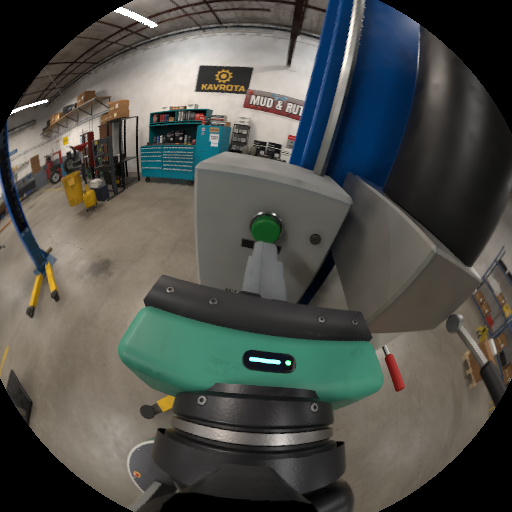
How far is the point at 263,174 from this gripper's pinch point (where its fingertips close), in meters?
0.08

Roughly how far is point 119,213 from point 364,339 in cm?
356.0

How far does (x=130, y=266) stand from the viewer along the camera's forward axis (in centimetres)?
164.9

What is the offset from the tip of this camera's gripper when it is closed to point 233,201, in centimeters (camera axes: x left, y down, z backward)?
(3.2, -5.4, -1.3)

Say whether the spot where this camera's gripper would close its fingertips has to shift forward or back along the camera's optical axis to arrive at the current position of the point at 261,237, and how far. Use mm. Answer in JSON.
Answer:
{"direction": "forward", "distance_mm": 22}

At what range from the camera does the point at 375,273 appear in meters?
0.14

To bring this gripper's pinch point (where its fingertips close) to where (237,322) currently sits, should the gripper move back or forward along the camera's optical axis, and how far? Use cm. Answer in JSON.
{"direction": "back", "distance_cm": 10.1}

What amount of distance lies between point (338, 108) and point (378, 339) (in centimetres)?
31.8

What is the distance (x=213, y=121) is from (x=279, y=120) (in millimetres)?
1622

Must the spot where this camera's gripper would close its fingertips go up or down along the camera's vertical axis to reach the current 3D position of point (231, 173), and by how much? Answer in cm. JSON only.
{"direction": "up", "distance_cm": 7.8}

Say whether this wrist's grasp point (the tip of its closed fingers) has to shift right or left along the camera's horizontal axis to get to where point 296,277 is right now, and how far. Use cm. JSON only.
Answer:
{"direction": "right", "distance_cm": 5.1}

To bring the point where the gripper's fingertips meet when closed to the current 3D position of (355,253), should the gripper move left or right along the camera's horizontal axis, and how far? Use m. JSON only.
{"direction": "right", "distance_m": 0.110}

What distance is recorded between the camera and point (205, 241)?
21.7 cm

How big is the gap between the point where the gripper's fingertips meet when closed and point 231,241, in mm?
64

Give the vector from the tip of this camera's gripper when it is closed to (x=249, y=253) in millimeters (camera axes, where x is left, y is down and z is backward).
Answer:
(17, 1, -58)

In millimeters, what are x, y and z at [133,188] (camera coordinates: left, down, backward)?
(3020, -1664, -3234)

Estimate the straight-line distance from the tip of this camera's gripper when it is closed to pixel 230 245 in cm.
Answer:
6.7

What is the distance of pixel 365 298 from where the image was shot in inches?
5.67

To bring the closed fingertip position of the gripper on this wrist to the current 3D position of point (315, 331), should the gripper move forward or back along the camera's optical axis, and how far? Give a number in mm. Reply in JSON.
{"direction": "back", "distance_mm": 98}

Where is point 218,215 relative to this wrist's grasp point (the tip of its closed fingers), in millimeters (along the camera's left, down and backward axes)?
(51, -42, -26)
